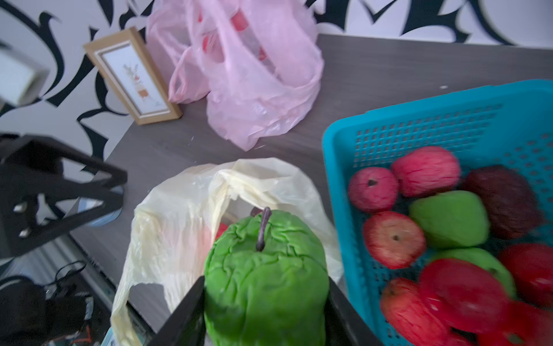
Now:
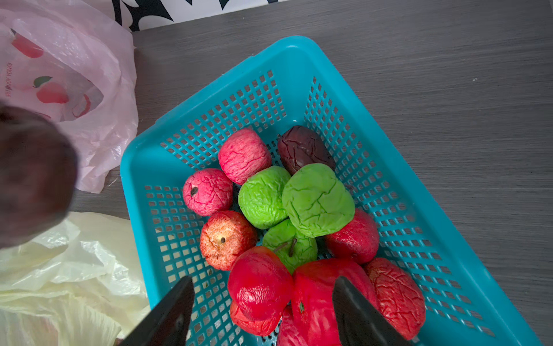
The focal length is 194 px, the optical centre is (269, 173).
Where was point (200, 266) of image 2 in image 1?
[356, 251]
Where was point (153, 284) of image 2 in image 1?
[350, 247]
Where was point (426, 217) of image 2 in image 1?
out of view
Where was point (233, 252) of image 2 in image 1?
[411, 253]
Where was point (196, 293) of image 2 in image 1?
[361, 275]
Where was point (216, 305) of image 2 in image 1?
[371, 295]
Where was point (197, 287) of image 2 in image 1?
[357, 269]
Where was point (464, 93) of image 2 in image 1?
out of view
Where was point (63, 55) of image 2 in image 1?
[263, 35]
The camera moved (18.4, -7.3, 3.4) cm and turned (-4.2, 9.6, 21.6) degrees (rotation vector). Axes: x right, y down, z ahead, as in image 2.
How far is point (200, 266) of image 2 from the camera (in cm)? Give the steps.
Same point in image 1: (356, 251)
Lens distortion: small, but non-square pixels can throw off triangulation
Estimated depth ≈ 24.9 cm
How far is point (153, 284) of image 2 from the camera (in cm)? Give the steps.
Same point in image 1: (350, 247)
Lens distortion: small, but non-square pixels can throw off triangulation
Estimated depth ≈ 19.0 cm
